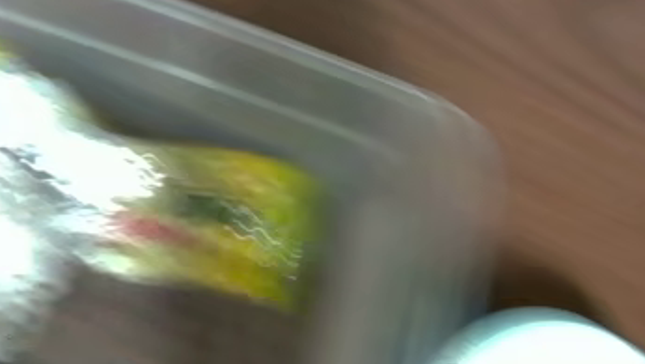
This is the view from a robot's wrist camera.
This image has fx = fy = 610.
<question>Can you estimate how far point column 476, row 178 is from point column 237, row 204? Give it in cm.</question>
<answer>Approx. 12.4 centimeters.</answer>
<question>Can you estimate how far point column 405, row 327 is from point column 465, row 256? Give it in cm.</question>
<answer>Approx. 4.4 centimeters.</answer>
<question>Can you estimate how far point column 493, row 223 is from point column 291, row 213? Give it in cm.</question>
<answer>Approx. 10.7 centimeters.</answer>
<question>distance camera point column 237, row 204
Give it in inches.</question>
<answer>Approx. 8.8 inches.</answer>
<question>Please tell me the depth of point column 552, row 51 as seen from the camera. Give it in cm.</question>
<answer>Approx. 32.1 centimeters.</answer>
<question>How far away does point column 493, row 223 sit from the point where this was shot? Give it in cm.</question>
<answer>Approx. 28.8 centimeters.</answer>
